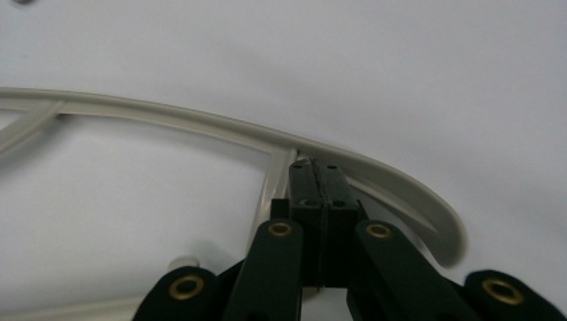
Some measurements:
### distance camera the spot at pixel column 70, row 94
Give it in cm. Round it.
About 14 centimeters

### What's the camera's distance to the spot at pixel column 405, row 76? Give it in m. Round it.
About 0.15 meters

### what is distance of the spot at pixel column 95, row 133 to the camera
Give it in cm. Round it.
About 14 centimeters

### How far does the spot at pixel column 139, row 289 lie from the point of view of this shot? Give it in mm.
About 115 millimeters

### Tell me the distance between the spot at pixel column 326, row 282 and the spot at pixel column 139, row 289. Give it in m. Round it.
About 0.08 meters

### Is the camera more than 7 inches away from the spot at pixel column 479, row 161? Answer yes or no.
No

